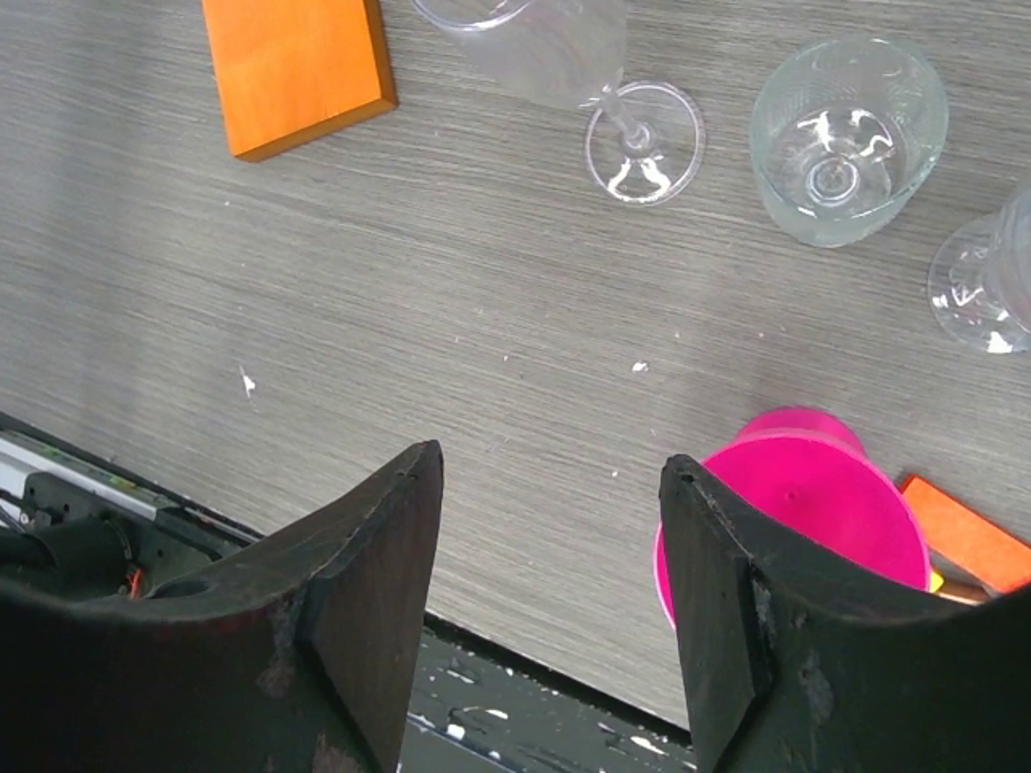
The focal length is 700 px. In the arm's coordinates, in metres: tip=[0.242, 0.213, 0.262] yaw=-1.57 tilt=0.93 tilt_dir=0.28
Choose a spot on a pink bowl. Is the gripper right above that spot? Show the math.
Pink bowl: pixel (791, 466)
Where the gripper would land: (713, 419)
Gap right in the picture ≈ 0.047 m
Gap up in the picture ≈ -0.008 m
Picture right, in the arm's axes = (cos(yaw), sin(yaw)) = (cos(-1.57), sin(-1.57)) = (0.001, -1.000)
Picture up, in the arm's axes = (-sin(yaw), cos(yaw)) = (1.000, 0.001)
Move = gap right * picture right + gap up * picture up = 0.047 * (0.001, -1.000) + (-0.008) * (1.000, 0.001) = (-0.008, -0.047) m
New position = tip + move = (0.242, 0.213) + (-0.008, -0.047) = (0.234, 0.166) m
Length of the move = sqrt((-0.008)^2 + (-0.047)^2) = 0.048 m
Lined up (within 0.02 m)? 0.048 >= 0.02, so no
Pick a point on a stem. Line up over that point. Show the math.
Stem: pixel (635, 132)
Where the gripper would land: (713, 419)
Gap right in the picture ≈ -0.042 m
Gap up in the picture ≈ 0.159 m
Picture right, in the arm's axes = (cos(yaw), sin(yaw)) = (cos(-1.57), sin(-1.57)) = (0.001, -1.000)
Picture up, in the arm's axes = (-sin(yaw), cos(yaw)) = (1.000, 0.001)
Move = gap right * picture right + gap up * picture up = -0.042 * (0.001, -1.000) + 0.159 * (1.000, 0.001) = (0.159, 0.042) m
New position = tip + move = (0.242, 0.213) + (0.159, 0.042) = (0.401, 0.255) m
Length of the move = sqrt(0.159^2 + 0.042^2) = 0.164 m
Lined up before the move (within 0.02 m)? 0.164 >= 0.02, so no
